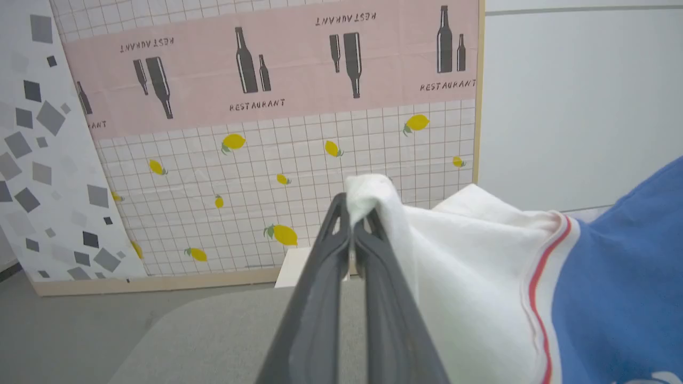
> From point (299,128), how far is point (545,105), in millimeters? No need to be exact.
Approximately 988 mm
> How far is point (299,128) from me, looking through this camera, in millimeters? No need to be exact.
Approximately 846 mm
> Tell me the distance from the viewpoint to point (107,64). Measure in millimeters. No need to be exact.
Approximately 771 mm
> What distance is point (74,165) from the camera at, in millimeters? No need to be exact.
Approximately 878 mm
> Say the depth of point (584,199). Measure in millimeters. No need to be exact.
Approximately 1133 mm
> Need the closer of point (87,145) and point (71,270) to the camera.
Point (87,145)
> How far into the scene is point (545,105), counting from the camera, in millimeters? No need to be exact.
Approximately 1021 mm
